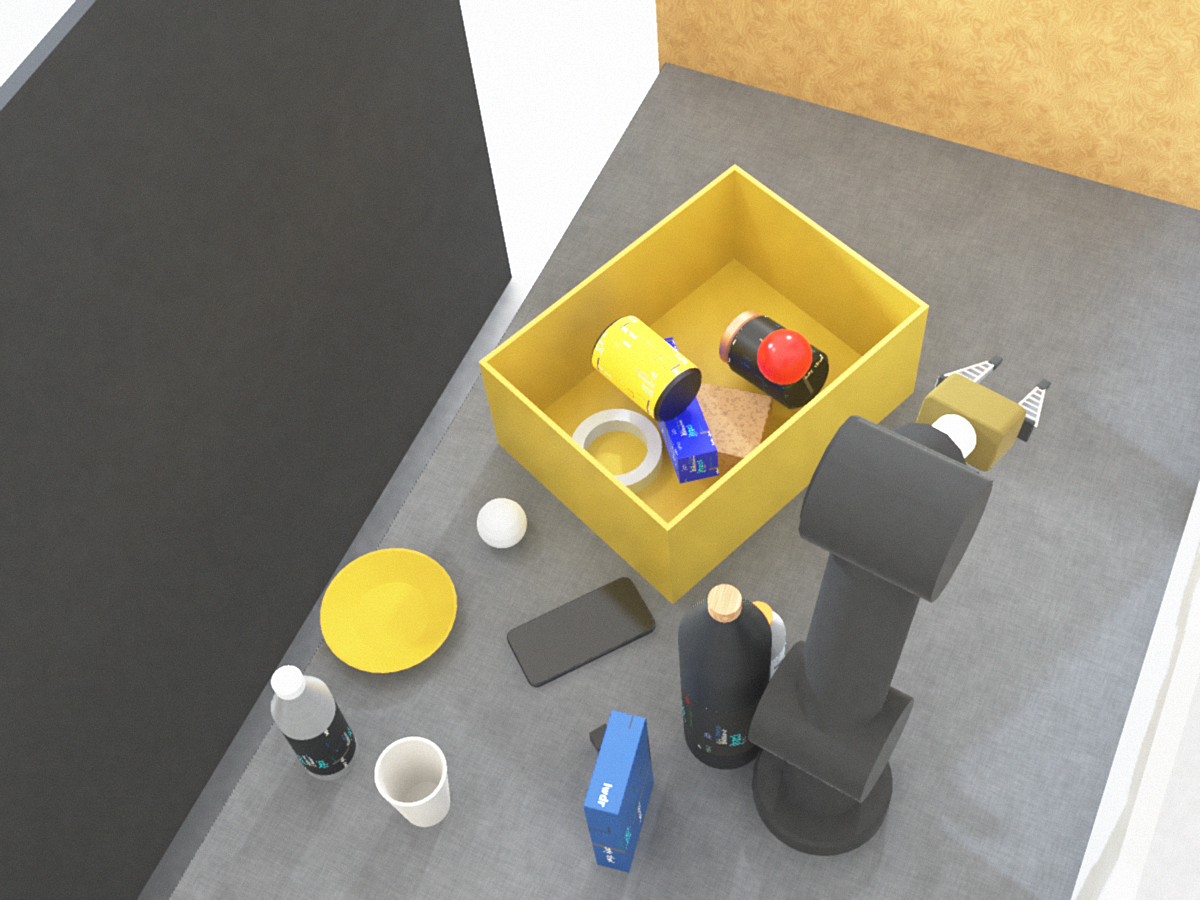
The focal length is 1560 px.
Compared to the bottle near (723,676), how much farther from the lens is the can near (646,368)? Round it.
The camera's distance to the can near (646,368) is greater than its distance to the bottle near (723,676) by 28 cm.

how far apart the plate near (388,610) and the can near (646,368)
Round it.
The segment joining the plate near (388,610) and the can near (646,368) has a length of 40 cm.

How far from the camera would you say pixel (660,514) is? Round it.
The camera sees pixel (660,514) at a depth of 180 cm.

